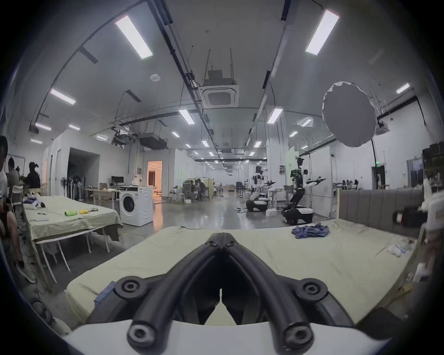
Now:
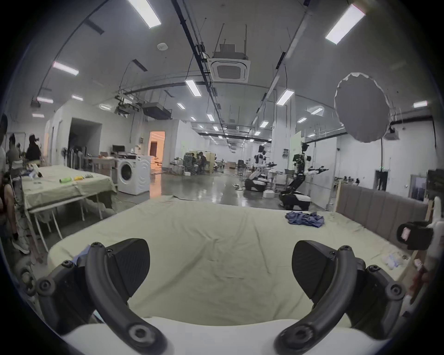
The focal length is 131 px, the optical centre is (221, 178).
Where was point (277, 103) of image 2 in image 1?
[268, 122]
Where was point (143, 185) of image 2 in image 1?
[146, 216]
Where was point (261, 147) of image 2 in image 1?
[258, 167]
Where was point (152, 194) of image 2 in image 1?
[155, 224]
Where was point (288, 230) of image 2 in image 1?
[296, 245]
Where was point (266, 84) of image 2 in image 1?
[255, 105]
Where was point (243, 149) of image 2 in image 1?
[240, 171]
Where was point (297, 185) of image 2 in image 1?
[298, 199]
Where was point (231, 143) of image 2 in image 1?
[227, 166]
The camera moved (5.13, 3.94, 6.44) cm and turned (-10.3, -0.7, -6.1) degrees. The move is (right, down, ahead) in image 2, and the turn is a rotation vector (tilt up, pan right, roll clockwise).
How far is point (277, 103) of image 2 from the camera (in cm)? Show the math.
In image 1: (268, 122)
Lens distortion: too large to triangulate
Depth by eye ~ 436.8 cm
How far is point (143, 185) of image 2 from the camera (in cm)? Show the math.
In image 1: (146, 216)
Lens distortion: too large to triangulate
Depth by eye ~ 257.6 cm
